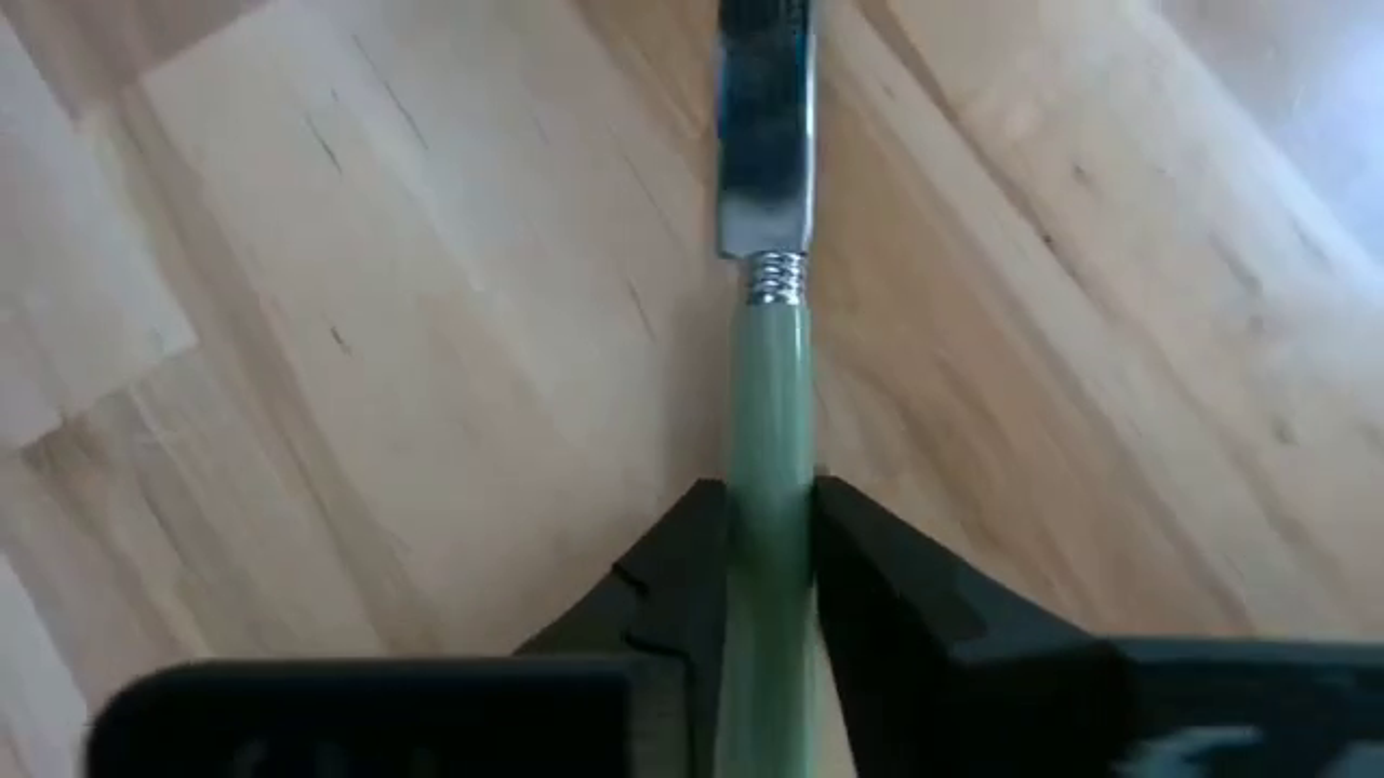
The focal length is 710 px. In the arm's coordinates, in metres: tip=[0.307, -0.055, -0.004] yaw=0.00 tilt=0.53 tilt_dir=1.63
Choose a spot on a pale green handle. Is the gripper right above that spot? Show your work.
Pale green handle: pixel (766, 690)
Where the gripper would land: (772, 510)
Offset right in the picture ≈ -0.002 m
Offset up in the picture ≈ -0.025 m
Picture right, in the arm's axes = (cos(yaw), sin(yaw)) = (cos(0.00), sin(0.00)) = (1.000, 0.000)
Picture up, in the arm's axes = (-sin(yaw), cos(yaw)) = (0.000, 1.000)
Move = offset right × picture right + offset up × picture up = -0.002 × (1.000, 0.000) + (-0.025) × (0.000, 1.000) = (-0.002, -0.025) m
Goal = tip + move = (0.307, -0.055) + (-0.002, -0.025) = (0.305, -0.080) m
Distance to move = √((-0.002)² + (-0.025)²) = 0.025 m
Lined up (within 0.02 m)? 0.025 ≥ 0.02, so no
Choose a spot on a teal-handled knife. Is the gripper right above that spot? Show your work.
Teal-handled knife: pixel (766, 111)
Where the gripper would land: (772, 510)
Offset right in the picture ≈ 0.000 m
Offset up in the picture ≈ 0.066 m
Picture right, in the arm's axes = (cos(yaw), sin(yaw)) = (cos(0.00), sin(0.00)) = (1.000, 0.000)
Picture up, in the arm's axes = (-sin(yaw), cos(yaw)) = (0.000, 1.000)
Move = offset right × picture right + offset up × picture up = 0.000 × (1.000, 0.000) + 0.066 × (0.000, 1.000) = (0.000, 0.066) m
Goal = tip + move = (0.307, -0.055) + (0.000, 0.066) = (0.307, 0.011) m
Distance to move = √(0.000² + 0.066²) = 0.066 m
Lined up (within 0.02 m)? 0.066 ≥ 0.02, so no
